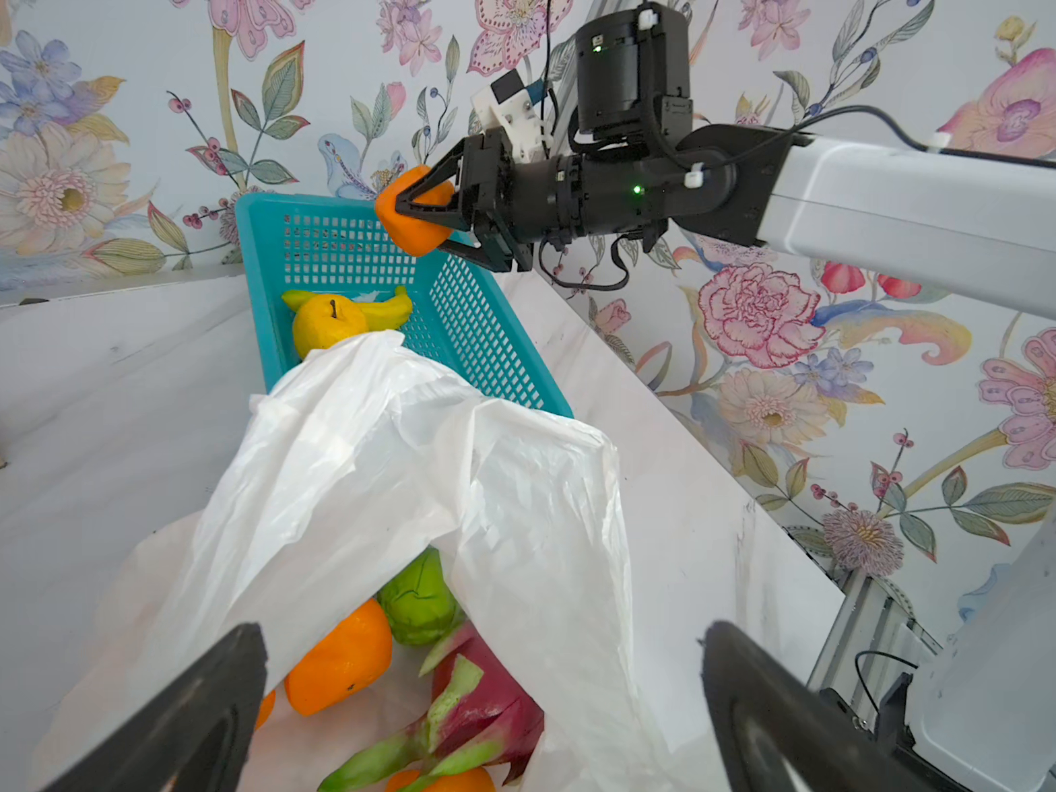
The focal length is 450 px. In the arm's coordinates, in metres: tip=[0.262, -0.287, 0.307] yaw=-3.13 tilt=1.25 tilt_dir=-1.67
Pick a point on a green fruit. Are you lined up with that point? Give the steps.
Green fruit: at (419, 601)
Spot straight below the gripper: (351, 783)
Error right in the picture ≈ 0.032 m
Error up in the picture ≈ 0.100 m
Picture right, in the arm's axes = (cos(yaw), sin(yaw)) = (cos(-3.13), sin(-3.13)) = (-1.000, -0.012)
Picture up, in the arm's axes = (-sin(yaw), cos(yaw)) = (0.012, -1.000)
Move = error right × picture right + error up × picture up = 0.032 × (-1.000, -0.012) + 0.100 × (0.012, -1.000) = (-0.031, -0.100) m
Target = tip + move = (0.262, -0.287) + (-0.031, -0.100) = (0.231, -0.387) m
Distance to move = √((-0.031)² + (-0.100)²) = 0.105 m
Lined up (within 0.02 m)? 0.105 ≥ 0.02, so no
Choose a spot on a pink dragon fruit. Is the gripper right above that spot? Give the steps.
Pink dragon fruit: at (489, 705)
Spot straight below the gripper: (351, 783)
Error right in the picture ≈ 0.075 m
Error up in the picture ≈ 0.035 m
Picture right, in the arm's axes = (cos(yaw), sin(yaw)) = (cos(-3.13), sin(-3.13)) = (-1.000, -0.012)
Picture up, in the arm's axes = (-sin(yaw), cos(yaw)) = (0.012, -1.000)
Move = error right × picture right + error up × picture up = 0.075 × (-1.000, -0.012) + 0.035 × (0.012, -1.000) = (-0.075, -0.036) m
Target = tip + move = (0.262, -0.287) + (-0.075, -0.036) = (0.187, -0.323) m
Distance to move = √((-0.075)² + (-0.036)²) = 0.083 m
Lined up (within 0.02 m)? 0.083 ≥ 0.02, so no
